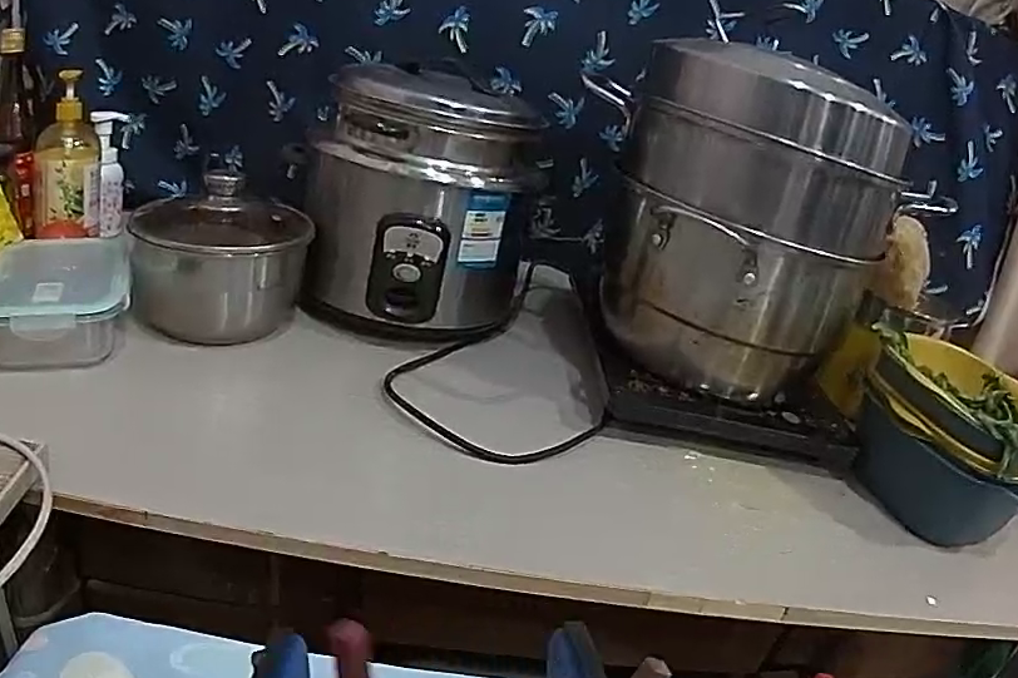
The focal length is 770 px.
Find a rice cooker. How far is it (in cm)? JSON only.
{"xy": [420, 187], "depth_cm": 69.9}
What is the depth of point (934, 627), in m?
0.543
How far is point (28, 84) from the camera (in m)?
0.903
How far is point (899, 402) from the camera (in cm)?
63.3
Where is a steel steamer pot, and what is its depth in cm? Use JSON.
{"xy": [761, 193], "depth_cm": 59.1}
